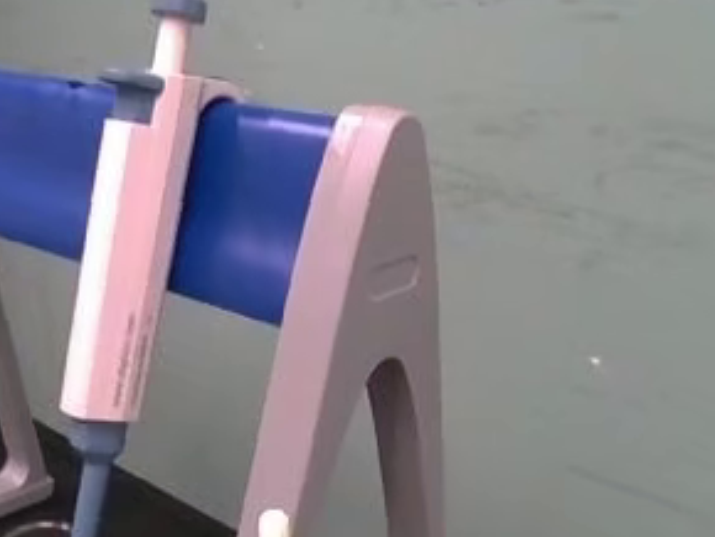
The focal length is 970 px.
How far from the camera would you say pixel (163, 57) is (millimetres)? 323 millimetres
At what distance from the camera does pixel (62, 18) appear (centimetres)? 99.8 centimetres
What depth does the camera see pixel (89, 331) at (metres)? 0.317 metres
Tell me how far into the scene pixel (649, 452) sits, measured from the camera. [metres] 0.701 metres
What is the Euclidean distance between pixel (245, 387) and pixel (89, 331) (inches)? 24.9 inches
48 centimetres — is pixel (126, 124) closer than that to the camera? Yes
